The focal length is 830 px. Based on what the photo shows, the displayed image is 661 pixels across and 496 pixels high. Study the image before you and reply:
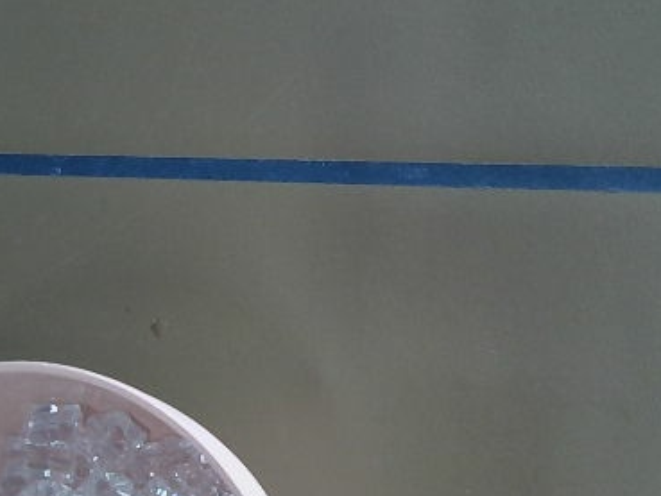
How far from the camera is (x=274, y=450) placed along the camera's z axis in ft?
1.16

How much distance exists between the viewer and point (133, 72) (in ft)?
1.30

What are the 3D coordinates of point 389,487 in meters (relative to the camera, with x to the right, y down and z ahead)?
(0.025, 0.100, 0.340)

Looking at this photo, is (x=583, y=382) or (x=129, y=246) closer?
(x=583, y=382)

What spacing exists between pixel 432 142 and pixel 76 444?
7.60 inches

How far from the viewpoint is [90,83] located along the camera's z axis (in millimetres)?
401

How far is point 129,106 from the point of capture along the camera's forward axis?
394 mm

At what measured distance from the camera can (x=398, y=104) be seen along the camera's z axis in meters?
0.36

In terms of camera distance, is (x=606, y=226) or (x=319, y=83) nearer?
(x=606, y=226)

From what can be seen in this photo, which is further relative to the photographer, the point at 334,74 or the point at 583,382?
the point at 334,74

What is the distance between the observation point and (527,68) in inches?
13.90

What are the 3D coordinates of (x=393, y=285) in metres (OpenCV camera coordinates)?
(0.027, 0.016, 0.353)

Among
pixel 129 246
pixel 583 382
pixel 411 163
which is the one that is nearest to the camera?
pixel 583 382

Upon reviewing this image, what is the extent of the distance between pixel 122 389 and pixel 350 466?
11.6 cm

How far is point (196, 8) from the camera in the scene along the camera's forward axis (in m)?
0.39

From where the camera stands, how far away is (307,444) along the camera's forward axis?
351mm

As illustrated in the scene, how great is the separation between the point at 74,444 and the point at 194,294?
8.5 centimetres

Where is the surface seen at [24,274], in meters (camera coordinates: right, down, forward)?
(-0.145, 0.013, 0.395)

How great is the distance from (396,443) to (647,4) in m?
0.21

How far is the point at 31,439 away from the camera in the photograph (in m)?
0.33

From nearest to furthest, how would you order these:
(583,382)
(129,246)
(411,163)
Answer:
(583,382) < (411,163) < (129,246)

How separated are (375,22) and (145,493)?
0.22 m

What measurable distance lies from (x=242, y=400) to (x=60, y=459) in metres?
0.08
